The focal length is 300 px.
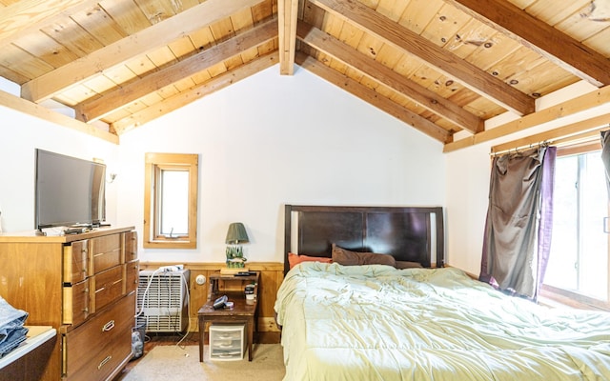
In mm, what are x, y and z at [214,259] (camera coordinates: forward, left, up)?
(3434, 1037, -796)

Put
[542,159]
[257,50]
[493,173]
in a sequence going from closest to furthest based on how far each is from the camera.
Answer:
[542,159]
[493,173]
[257,50]

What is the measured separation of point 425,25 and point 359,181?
5.89 ft

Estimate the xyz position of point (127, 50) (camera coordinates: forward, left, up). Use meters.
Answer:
(2.14, 1.28, 1.01)

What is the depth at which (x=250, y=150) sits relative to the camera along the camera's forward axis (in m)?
3.48

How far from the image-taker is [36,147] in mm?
2176

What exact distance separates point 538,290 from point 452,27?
2015mm

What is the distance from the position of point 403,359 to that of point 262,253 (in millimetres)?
2315

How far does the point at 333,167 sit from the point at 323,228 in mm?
730

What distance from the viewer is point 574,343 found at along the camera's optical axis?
4.92 ft

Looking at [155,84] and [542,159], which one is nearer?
[542,159]

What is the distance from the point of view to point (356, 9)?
2.18 metres

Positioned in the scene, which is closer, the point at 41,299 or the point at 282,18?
the point at 41,299

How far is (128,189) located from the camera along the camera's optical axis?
3.41m

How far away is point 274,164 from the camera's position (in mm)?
3498

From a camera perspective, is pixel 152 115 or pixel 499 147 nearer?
pixel 499 147

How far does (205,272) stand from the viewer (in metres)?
3.37

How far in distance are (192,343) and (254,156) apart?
6.87 ft

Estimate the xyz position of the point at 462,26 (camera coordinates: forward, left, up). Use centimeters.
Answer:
(203, -107, 112)

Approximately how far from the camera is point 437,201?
143 inches

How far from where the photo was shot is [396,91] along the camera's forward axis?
9.79 ft

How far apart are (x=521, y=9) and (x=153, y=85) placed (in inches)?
112

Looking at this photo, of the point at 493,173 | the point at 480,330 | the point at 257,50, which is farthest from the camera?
the point at 257,50
